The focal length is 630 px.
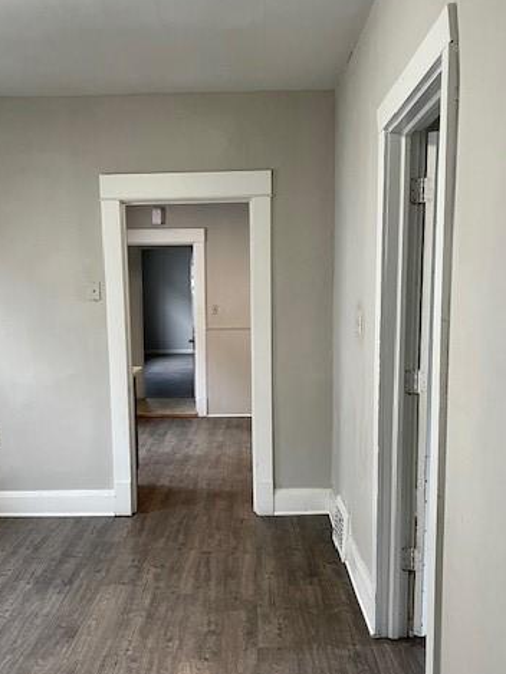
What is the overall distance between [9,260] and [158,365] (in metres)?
7.61

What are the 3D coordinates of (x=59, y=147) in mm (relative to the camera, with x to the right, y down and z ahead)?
(-1148, -1123, 3749)

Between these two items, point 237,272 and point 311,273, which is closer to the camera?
point 311,273

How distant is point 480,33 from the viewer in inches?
55.3

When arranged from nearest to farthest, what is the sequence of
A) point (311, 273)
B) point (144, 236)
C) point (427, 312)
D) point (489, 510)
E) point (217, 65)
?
1. point (489, 510)
2. point (427, 312)
3. point (217, 65)
4. point (311, 273)
5. point (144, 236)

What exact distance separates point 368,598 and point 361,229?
5.29ft

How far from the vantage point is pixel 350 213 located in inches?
127

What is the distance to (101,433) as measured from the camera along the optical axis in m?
3.90

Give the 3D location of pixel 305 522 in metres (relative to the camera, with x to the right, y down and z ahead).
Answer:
(0.32, 1.14, 3.81)

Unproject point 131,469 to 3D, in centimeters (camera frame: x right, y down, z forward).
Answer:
(-77, 84, 392)

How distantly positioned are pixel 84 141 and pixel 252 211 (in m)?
1.08

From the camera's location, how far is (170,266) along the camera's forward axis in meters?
13.4

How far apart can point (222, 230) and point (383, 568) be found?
476cm

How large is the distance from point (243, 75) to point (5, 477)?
2798 mm

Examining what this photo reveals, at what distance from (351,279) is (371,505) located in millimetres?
1138

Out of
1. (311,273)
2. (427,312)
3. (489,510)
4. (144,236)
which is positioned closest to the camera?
(489,510)

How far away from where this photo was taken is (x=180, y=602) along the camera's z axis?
281cm

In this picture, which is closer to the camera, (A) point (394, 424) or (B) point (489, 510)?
(B) point (489, 510)

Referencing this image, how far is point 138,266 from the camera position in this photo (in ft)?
26.8

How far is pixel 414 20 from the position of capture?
77.7 inches

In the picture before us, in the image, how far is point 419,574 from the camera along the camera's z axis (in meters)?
2.49

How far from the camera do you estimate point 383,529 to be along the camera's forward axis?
2.49m

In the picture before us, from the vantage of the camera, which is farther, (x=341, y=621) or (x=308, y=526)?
(x=308, y=526)
